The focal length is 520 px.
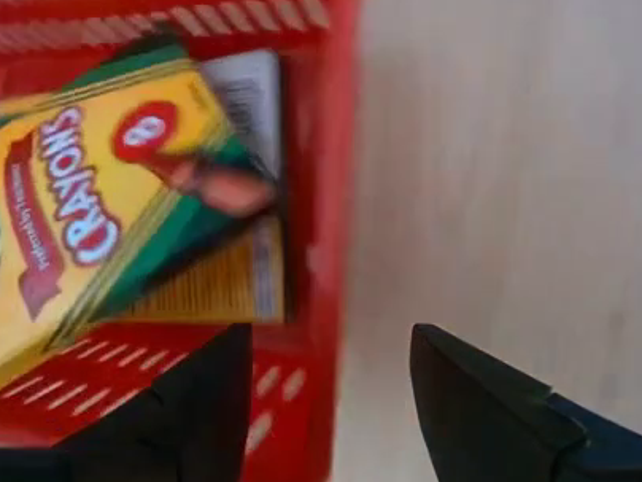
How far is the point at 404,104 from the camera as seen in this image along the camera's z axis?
0.146 m

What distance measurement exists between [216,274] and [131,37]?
8.0 cm

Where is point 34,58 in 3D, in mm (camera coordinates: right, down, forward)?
(-97, -62, 168)

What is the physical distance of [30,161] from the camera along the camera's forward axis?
128mm

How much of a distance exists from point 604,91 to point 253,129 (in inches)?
3.48

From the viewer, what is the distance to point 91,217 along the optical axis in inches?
4.59

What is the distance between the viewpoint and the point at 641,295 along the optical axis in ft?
0.426

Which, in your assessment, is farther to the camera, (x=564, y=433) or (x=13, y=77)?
(x=13, y=77)

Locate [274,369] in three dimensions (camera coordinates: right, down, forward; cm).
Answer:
(-1.3, 3.6, 14.3)

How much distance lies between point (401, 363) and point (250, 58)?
0.093 meters

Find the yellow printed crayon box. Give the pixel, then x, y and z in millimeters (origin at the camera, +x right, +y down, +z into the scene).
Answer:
(42,239), at (-67, 0, 118)

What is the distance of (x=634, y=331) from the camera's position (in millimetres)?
130

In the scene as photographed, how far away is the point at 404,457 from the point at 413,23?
12.0cm

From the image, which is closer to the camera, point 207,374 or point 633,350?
point 207,374

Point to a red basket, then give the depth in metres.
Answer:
(317, 156), 0.144 metres

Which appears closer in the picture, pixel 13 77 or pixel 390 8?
pixel 390 8

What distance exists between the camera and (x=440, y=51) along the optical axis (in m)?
0.143

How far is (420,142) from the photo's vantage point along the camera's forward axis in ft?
0.473

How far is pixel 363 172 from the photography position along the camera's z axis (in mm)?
148
